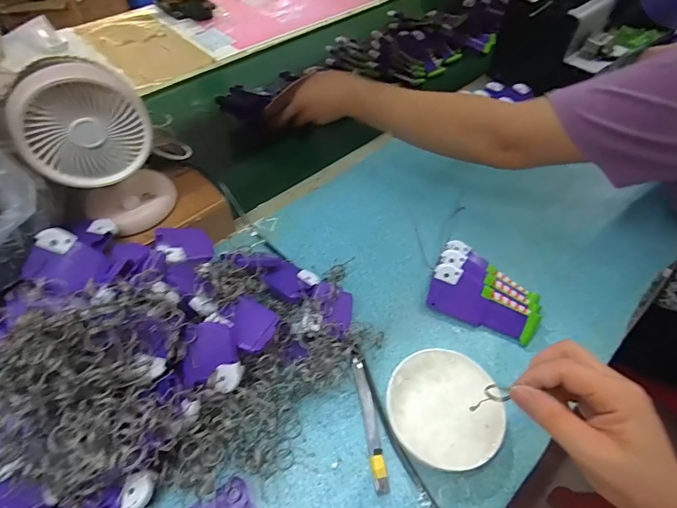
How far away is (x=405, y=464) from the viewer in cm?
34.6

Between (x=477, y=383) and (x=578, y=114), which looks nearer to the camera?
(x=477, y=383)

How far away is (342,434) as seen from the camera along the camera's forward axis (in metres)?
0.369

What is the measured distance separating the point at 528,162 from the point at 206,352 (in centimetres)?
43.4

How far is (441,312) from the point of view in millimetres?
440

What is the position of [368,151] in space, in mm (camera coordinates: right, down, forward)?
(49, -169, 636)

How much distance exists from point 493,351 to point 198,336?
0.998 ft

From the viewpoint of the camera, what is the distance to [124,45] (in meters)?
0.858

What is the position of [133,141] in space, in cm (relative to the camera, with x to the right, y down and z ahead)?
(-20.5, -11.3, 38.5)

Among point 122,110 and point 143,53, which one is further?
point 143,53

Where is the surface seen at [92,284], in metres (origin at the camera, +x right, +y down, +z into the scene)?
(-0.222, 0.028, 0.348)

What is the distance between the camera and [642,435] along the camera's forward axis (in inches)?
9.40

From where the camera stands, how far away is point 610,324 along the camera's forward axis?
0.438 metres

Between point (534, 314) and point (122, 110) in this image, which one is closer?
point (122, 110)

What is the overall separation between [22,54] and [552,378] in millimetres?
1031

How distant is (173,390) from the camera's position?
0.338 m

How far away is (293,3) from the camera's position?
3.423 feet

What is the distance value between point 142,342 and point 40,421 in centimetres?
8.5

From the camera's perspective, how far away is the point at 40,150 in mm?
341

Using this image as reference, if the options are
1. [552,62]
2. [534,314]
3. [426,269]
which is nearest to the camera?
[534,314]

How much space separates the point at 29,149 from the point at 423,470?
0.447 metres

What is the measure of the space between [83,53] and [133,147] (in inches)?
25.67

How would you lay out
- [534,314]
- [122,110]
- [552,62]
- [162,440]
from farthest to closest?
[552,62], [534,314], [122,110], [162,440]
